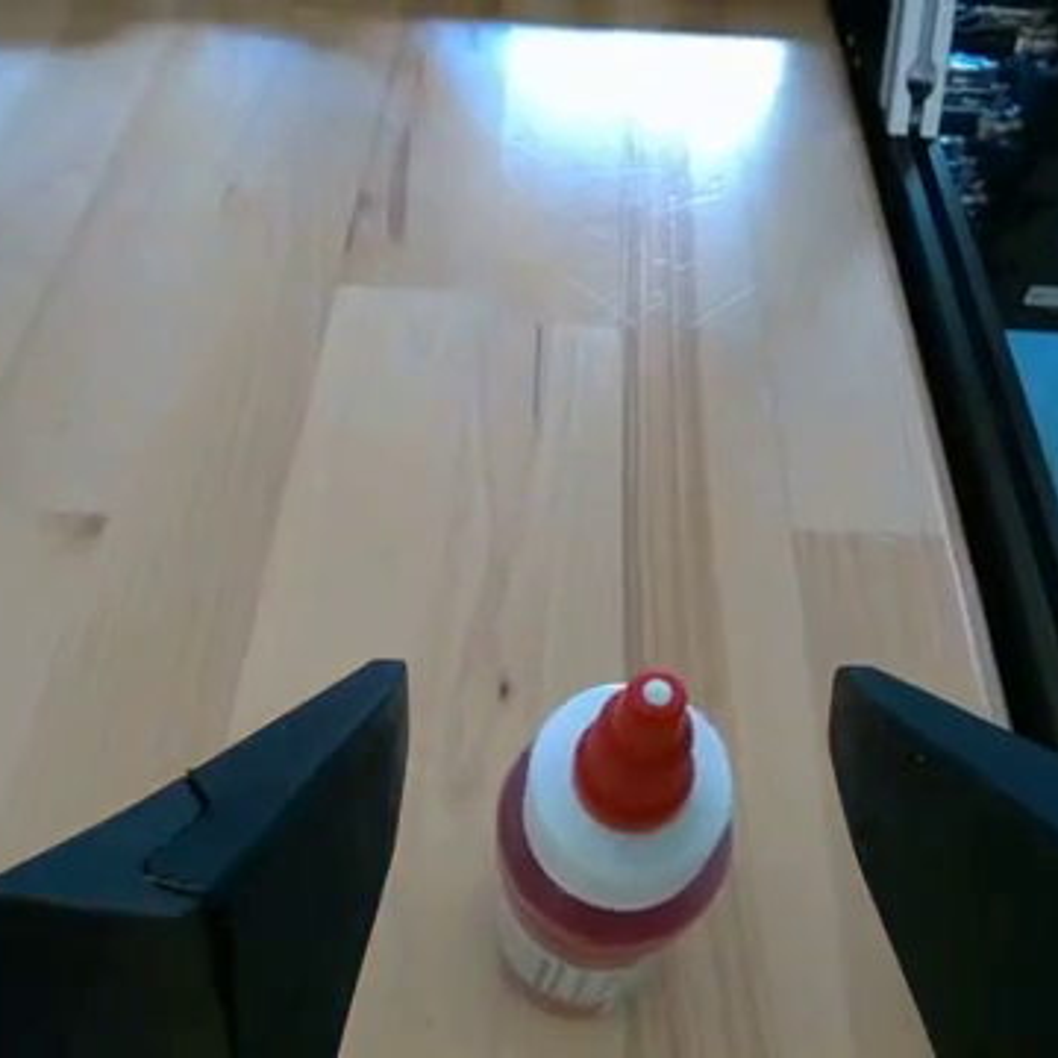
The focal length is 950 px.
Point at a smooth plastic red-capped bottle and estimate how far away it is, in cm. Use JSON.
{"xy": [615, 794], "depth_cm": 11.7}
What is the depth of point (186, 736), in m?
0.225
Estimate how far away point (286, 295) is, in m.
0.311
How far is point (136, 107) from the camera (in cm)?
36.8
